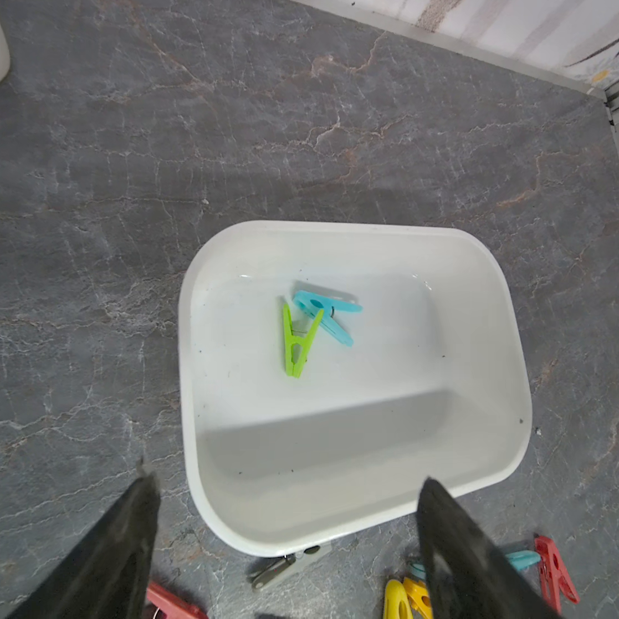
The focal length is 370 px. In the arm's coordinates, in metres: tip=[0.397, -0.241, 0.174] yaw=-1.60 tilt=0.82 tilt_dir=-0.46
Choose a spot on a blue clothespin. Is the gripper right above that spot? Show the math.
Blue clothespin: pixel (314, 303)
Going straight down, the gripper lands at: (181, 430)
Gap right in the image: about 0.091 m
Gap up in the image: about 0.082 m
Image right, in the arm's axes = (cos(yaw), sin(yaw)) = (cos(-1.60), sin(-1.60)) = (-0.029, -1.000)
Image up, in the arm's axes = (-sin(yaw), cos(yaw)) = (1.000, -0.029)
Move = gap right * image right + gap up * image up = 0.091 * (-0.029, -1.000) + 0.082 * (1.000, -0.029) = (0.079, -0.093) m
Target = tip + move = (0.397, -0.241) + (0.079, -0.093) = (0.476, -0.334) m
Length of the move = sqrt(0.079^2 + (-0.093)^2) = 0.122 m
Lined up (within 0.02 m)? 0.122 >= 0.02, so no
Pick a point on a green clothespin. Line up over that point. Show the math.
Green clothespin: pixel (292, 340)
Going straight down, the gripper lands at: (181, 430)
Gap right in the image: about 0.069 m
Gap up in the image: about 0.054 m
Image right, in the arm's axes = (cos(yaw), sin(yaw)) = (cos(-1.60), sin(-1.60)) = (-0.029, -1.000)
Image up, in the arm's axes = (-sin(yaw), cos(yaw)) = (1.000, -0.029)
Move = gap right * image right + gap up * image up = 0.069 * (-0.029, -1.000) + 0.054 * (1.000, -0.029) = (0.052, -0.071) m
Target = tip + move = (0.397, -0.241) + (0.052, -0.071) = (0.449, -0.312) m
Length of the move = sqrt(0.052^2 + (-0.071)^2) = 0.088 m
Lined up before the move (within 0.02 m)? 0.088 >= 0.02, so no
